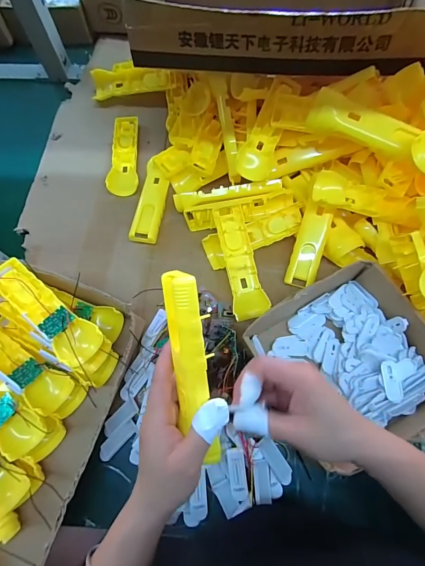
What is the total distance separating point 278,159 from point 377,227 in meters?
0.176

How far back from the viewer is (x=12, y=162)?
926 mm

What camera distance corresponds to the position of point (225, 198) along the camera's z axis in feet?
1.585

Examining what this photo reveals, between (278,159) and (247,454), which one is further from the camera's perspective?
(278,159)

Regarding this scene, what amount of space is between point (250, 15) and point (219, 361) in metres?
0.432

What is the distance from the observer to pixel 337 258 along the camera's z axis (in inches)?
18.45

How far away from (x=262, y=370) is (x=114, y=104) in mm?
581

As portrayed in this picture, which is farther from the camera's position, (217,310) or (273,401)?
(217,310)

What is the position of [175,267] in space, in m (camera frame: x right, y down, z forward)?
(-0.057, -0.024, 0.492)

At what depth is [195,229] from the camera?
514mm

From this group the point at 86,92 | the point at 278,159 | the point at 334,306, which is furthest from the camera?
the point at 86,92

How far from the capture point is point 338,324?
17.55 inches

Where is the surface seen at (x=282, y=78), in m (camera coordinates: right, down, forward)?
(0.100, -0.297, 0.466)

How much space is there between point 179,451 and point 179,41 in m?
0.492

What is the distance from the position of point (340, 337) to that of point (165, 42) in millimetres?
468

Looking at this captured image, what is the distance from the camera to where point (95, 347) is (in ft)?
1.240

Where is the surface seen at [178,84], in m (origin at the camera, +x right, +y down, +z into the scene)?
(-0.063, -0.365, 0.586)

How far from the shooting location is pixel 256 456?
38.3cm

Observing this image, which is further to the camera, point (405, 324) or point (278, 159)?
point (278, 159)

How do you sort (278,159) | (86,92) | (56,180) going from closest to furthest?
(278,159), (56,180), (86,92)

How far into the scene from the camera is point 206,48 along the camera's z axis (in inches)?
17.03

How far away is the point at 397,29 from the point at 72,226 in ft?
1.695

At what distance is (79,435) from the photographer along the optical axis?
15.92 inches
